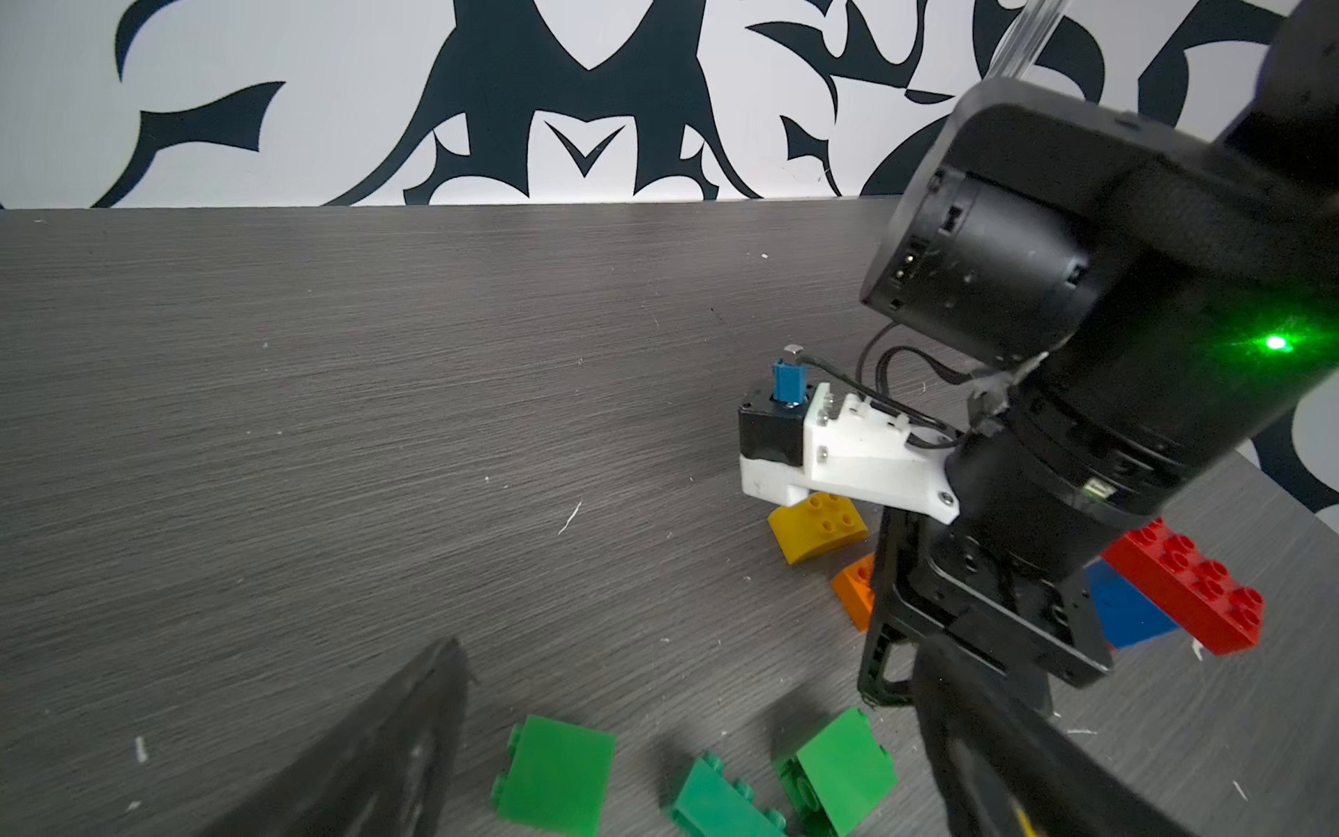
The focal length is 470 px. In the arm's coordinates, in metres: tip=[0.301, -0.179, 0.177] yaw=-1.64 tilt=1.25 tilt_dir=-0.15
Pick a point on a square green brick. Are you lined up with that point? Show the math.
Square green brick: pixel (551, 789)
Where the gripper would land, going straight down: (609, 775)
Error right in the picture ≈ -0.022 m
Error up in the picture ≈ -0.005 m
Picture right, in the arm's axes = (cos(yaw), sin(yaw)) = (cos(-1.64), sin(-1.64)) = (-0.069, -0.998)
Picture up, in the arm's axes = (-sin(yaw), cos(yaw)) = (0.998, -0.069)
Move = error right × picture right + error up × picture up = -0.022 × (-0.069, -0.998) + (-0.005) × (0.998, -0.069) = (-0.003, 0.022) m
Goal = tip + move = (0.301, -0.179) + (-0.003, 0.022) = (0.298, -0.157) m
Length of the move = √((-0.003)² + 0.022²) = 0.022 m
Lined up (within 0.02 m)? 0.022 ≥ 0.02, so no
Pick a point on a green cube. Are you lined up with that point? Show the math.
Green cube: pixel (834, 774)
Where the gripper would land, going straight down: (609, 775)
Error right in the picture ≈ 0.099 m
Error up in the picture ≈ 0.003 m
Picture right, in the arm's axes = (cos(yaw), sin(yaw)) = (cos(-1.64), sin(-1.64)) = (-0.069, -0.998)
Picture up, in the arm's axes = (-sin(yaw), cos(yaw)) = (0.998, -0.069)
Move = error right × picture right + error up × picture up = 0.099 × (-0.069, -0.998) + 0.003 × (0.998, -0.069) = (-0.004, -0.099) m
Goal = tip + move = (0.301, -0.179) + (-0.004, -0.099) = (0.297, -0.278) m
Length of the move = √((-0.004)² + (-0.099)²) = 0.099 m
Lined up (within 0.02 m)? 0.099 ≥ 0.02, so no
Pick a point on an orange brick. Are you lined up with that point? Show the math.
Orange brick: pixel (853, 579)
Where the gripper would land, going straight down: (609, 775)
Error right in the picture ≈ 0.141 m
Error up in the picture ≈ 0.095 m
Picture right, in the arm's axes = (cos(yaw), sin(yaw)) = (cos(-1.64), sin(-1.64)) = (-0.069, -0.998)
Picture up, in the arm's axes = (-sin(yaw), cos(yaw)) = (0.998, -0.069)
Move = error right × picture right + error up × picture up = 0.141 × (-0.069, -0.998) + 0.095 × (0.998, -0.069) = (0.085, -0.147) m
Goal = tip + move = (0.301, -0.179) + (0.085, -0.147) = (0.386, -0.326) m
Length of the move = √(0.085² + (-0.147)²) = 0.170 m
Lined up (within 0.02 m)? 0.170 ≥ 0.02, so no
